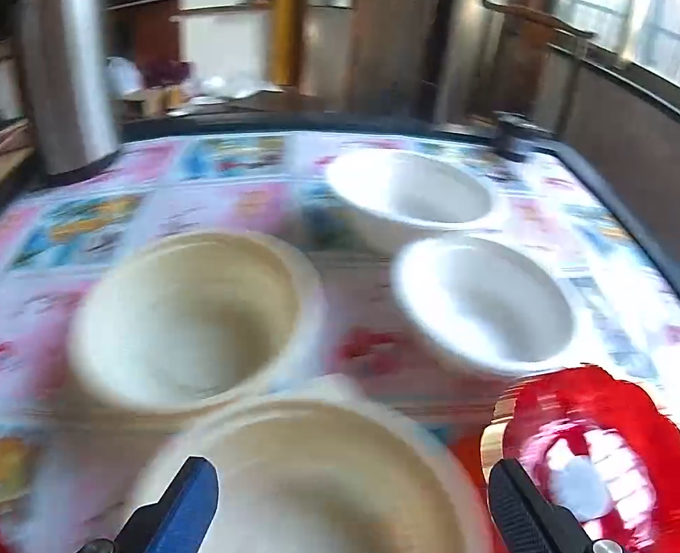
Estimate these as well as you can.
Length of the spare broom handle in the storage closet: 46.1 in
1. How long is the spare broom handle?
46.1 in
2. Give an estimate of the distance between the steel flask near x=66, y=65 and the table near x=623, y=239. Give it in millimetres. Number only.
684
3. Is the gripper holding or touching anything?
It doesn't appear to be gripping anything; nothing is clamped between the jaws.
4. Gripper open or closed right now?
It's open
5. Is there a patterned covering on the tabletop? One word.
Yes
